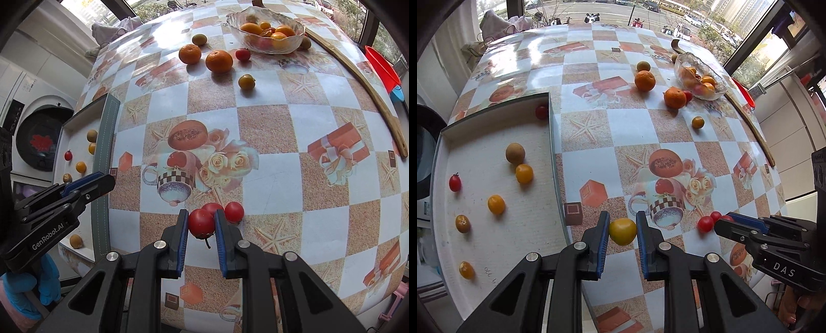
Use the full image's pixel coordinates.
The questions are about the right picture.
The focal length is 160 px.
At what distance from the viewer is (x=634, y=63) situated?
268 mm

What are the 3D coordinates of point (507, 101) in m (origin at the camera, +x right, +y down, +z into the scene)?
(-0.152, -0.096, 0.150)

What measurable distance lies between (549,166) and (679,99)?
8.50 inches

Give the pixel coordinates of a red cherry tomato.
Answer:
(455, 182)

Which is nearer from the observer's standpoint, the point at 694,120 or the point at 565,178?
the point at 565,178

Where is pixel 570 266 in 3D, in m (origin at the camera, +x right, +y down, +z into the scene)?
(-0.025, 0.043, 0.063)

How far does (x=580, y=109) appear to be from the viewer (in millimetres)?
207

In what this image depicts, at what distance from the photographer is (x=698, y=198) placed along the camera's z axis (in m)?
0.203

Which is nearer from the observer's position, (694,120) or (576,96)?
(576,96)

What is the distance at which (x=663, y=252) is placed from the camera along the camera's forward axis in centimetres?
7.3

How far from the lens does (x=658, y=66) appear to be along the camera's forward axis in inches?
11.19

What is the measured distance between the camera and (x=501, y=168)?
15.4 centimetres

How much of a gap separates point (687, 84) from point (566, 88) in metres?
0.219

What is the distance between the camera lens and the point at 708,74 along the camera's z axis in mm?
282

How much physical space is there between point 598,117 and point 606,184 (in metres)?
0.096

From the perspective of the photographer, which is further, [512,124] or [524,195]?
[512,124]

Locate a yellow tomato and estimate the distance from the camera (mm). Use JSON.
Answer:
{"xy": [622, 231], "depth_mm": 108}

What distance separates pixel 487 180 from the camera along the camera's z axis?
0.144m

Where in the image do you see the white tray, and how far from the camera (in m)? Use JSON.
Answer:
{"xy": [493, 133], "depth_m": 0.163}

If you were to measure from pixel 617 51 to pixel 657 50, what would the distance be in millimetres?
127
